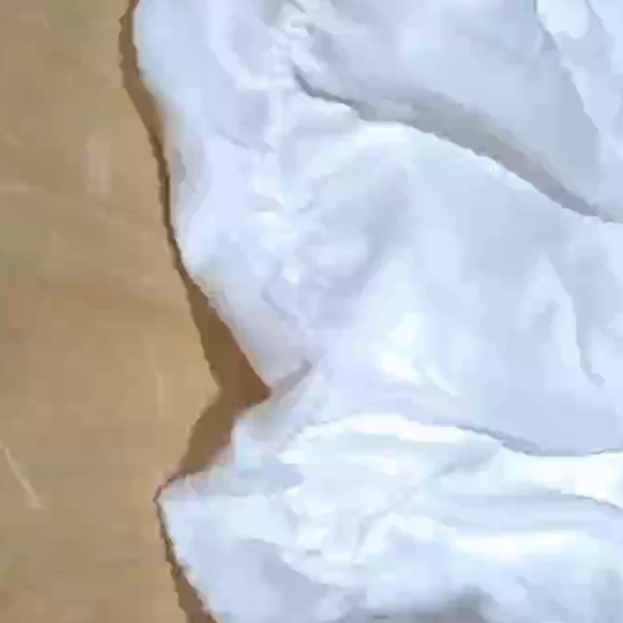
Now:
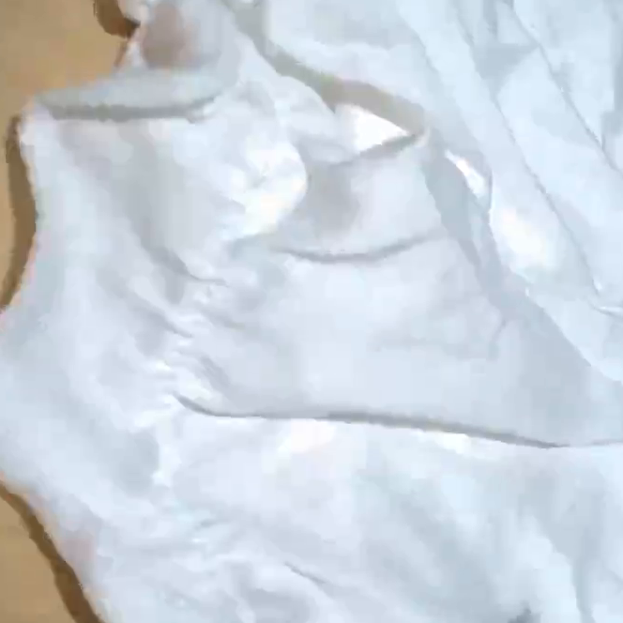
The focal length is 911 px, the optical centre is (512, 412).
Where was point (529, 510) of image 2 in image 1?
[543, 247]
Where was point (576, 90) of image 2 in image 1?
out of view
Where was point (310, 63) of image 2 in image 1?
out of view
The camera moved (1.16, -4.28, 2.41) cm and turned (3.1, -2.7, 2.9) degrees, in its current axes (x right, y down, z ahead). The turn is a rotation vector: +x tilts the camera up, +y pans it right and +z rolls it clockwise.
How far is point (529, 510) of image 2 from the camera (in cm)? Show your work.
In image 1: (543, 247)
Lens distortion: small
Without the rotation = (543, 247) rotated by (-3.1, 2.7, -2.9) degrees = (579, 295)
Shift in y = 295 - 510 = -215 px
Pixels from centre = 295 - 412 = -117 px
Depth = (focal length * move down - pixels from centre * move ahead) / shift = (911 * (-4.28) - (-117) * 2.41) / (-215) = (-3899.08 - (-281.97)) / (-215) = -3617.11 / (-215) = 16.8 cm
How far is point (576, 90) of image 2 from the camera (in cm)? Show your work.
In image 1: out of view, so can't triangulate
Estimated depth: about 19.6 cm
